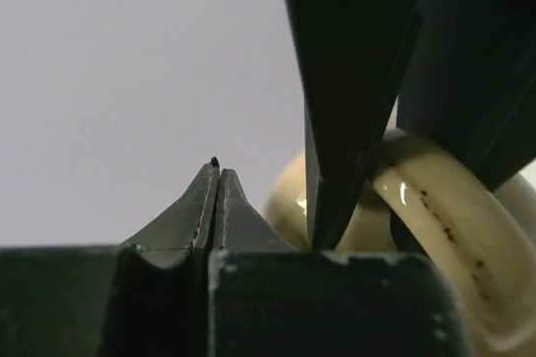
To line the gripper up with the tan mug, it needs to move 2.1 inches to the right.
